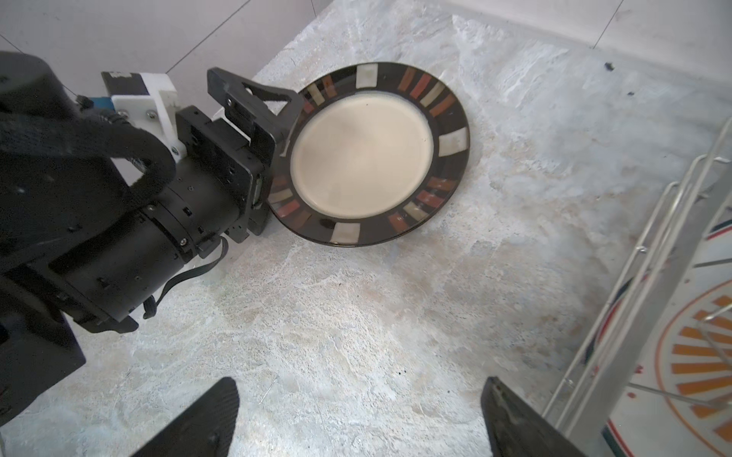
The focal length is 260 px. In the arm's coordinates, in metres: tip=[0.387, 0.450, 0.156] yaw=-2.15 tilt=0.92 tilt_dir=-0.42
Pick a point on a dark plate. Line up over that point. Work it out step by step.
Dark plate: at (400, 80)
Where the gripper would land: (383, 381)
Error right in the image ≈ 0.041 m
Error up in the image ≈ 0.291 m
Image right, in the arm's axes = (cos(yaw), sin(yaw)) = (cos(-2.15), sin(-2.15)) = (-0.547, -0.837)
Image up, in the arm's axes = (-sin(yaw), cos(yaw)) = (0.837, -0.547)
Move = error right · image right + error up · image up = 0.041 · (-0.547, -0.837) + 0.291 · (0.837, -0.547) = (0.221, -0.193) m
New position = tip + move = (0.387, 0.450) + (0.221, -0.193) = (0.608, 0.257) m
Distance to move = √(0.221² + (-0.193)²) = 0.293 m
Lined up to begin with (within 0.02 m)? 0.293 ≥ 0.02, so no
